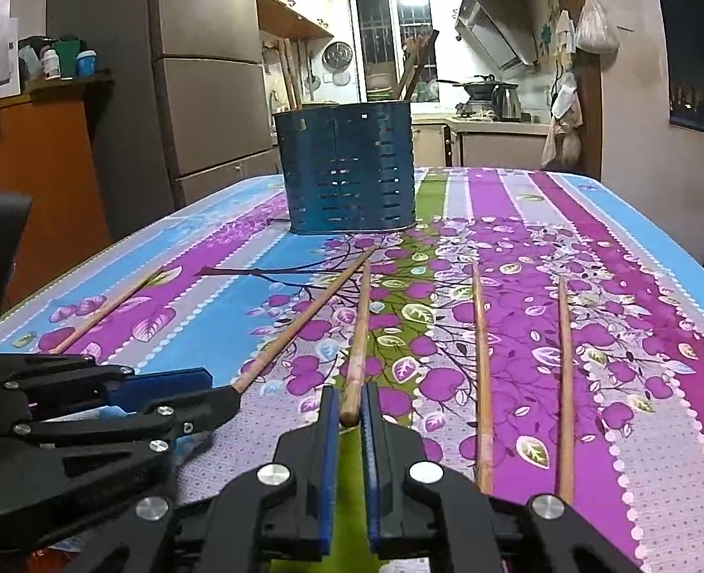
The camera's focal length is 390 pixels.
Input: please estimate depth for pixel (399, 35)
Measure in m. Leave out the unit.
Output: 3.155
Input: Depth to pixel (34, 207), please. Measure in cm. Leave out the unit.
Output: 73.5
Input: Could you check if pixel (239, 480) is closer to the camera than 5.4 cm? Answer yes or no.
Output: no
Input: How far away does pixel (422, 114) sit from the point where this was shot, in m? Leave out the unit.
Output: 3.140
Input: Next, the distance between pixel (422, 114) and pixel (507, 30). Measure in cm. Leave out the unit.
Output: 131.3
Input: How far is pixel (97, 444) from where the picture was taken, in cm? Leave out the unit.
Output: 11.0
